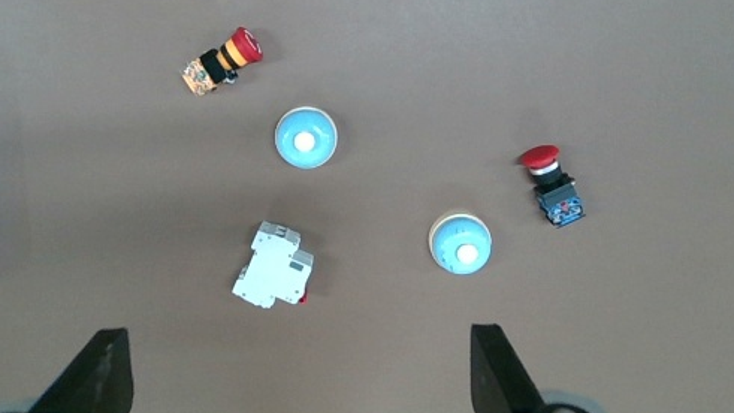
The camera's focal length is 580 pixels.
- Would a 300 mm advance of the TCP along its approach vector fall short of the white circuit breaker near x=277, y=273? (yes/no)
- yes
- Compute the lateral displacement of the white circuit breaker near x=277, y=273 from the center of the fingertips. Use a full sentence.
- The lateral offset of the white circuit breaker near x=277, y=273 from the gripper fingertips is 47 mm left.
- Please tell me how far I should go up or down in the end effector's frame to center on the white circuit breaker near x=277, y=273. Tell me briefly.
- Go 137 mm down.
